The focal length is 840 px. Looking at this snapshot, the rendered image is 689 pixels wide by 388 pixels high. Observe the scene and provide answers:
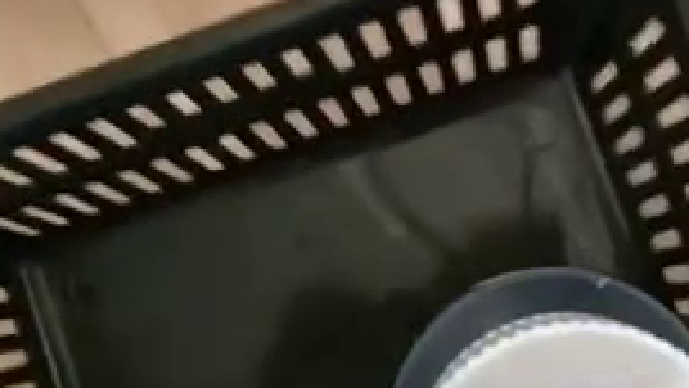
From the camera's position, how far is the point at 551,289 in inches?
3.25

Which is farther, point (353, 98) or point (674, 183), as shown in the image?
point (353, 98)

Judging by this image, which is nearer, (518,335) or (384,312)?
(518,335)

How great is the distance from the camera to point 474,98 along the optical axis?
0.575ft

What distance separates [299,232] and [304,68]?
45 mm

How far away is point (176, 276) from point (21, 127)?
0.06 m

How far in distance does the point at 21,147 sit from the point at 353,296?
0.232ft

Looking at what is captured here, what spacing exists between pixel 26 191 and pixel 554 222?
0.10 m

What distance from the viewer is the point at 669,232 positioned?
6.04 inches

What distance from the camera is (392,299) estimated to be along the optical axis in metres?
0.18

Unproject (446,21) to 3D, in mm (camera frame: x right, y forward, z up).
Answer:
(19, 156, 32)

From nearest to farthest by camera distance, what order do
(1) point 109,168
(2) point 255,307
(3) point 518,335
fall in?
1. (3) point 518,335
2. (1) point 109,168
3. (2) point 255,307

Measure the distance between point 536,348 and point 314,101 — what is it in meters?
0.10

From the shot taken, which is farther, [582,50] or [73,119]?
[582,50]

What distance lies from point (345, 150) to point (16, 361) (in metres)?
0.08

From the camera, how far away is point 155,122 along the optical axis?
154 millimetres

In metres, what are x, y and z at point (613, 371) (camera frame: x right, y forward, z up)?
(0.022, 0.065, -0.014)

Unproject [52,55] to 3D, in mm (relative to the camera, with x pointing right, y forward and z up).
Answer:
(-64, 198, 31)

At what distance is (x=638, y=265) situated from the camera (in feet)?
0.55

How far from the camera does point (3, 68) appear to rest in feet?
0.66

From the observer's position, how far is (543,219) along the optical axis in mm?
173

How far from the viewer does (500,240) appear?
0.17m

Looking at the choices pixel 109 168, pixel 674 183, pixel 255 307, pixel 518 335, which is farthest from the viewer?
pixel 255 307
